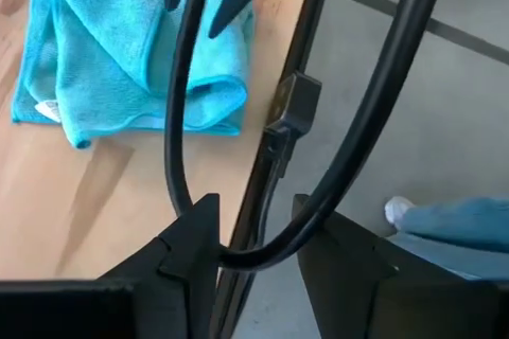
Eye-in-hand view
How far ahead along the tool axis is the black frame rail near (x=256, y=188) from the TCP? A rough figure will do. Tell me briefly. The black frame rail near (x=256, y=188): 187 millimetres.
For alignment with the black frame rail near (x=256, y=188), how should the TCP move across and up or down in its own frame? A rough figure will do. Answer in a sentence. Move 14 millimetres to the right and 83 millimetres down.
